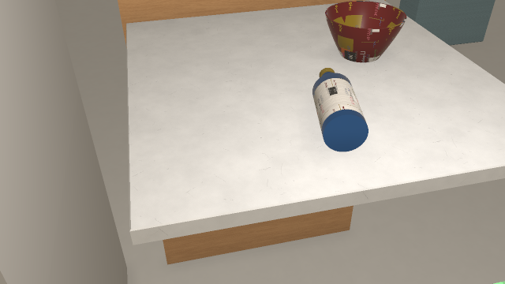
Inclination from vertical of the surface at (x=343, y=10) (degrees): 19 deg
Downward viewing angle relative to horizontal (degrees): 36 deg
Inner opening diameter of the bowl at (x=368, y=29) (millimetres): 160 mm
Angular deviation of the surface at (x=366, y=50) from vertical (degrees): 26 deg
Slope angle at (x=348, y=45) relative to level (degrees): 64 deg
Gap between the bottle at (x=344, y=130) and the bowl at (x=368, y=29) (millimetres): 110 mm
